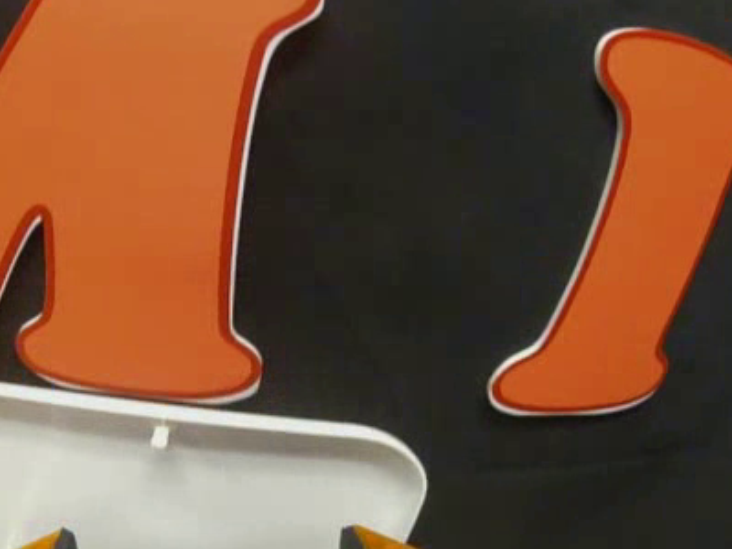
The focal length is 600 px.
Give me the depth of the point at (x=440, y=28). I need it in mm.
The camera is 283 millimetres from the point at (x=440, y=28).
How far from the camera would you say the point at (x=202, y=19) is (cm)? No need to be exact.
Around 25 centimetres.
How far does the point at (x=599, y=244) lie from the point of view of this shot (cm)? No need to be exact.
Maybe 36 centimetres.
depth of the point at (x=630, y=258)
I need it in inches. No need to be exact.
I'd say 14 inches.
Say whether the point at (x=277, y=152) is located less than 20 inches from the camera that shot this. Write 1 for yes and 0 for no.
1
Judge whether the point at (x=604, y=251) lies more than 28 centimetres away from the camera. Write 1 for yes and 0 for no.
1
